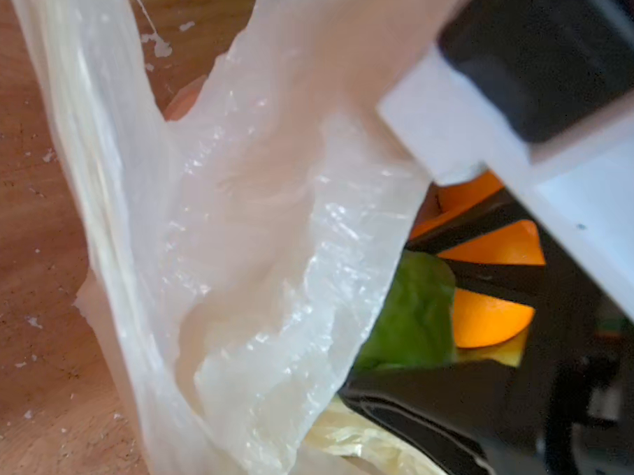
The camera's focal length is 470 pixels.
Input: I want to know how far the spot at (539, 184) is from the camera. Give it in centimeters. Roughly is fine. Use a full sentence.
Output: The camera is separated from the spot at (539, 184) by 10 cm.
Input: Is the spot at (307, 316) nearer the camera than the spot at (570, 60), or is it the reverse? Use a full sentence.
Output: Weighing the spot at (307, 316) against the spot at (570, 60) for camera distance, the nearer is the spot at (570, 60).
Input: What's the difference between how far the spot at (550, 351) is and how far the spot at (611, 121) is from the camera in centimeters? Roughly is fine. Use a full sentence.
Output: Depth-wise, the spot at (550, 351) exceeds the spot at (611, 121) by 3 cm.
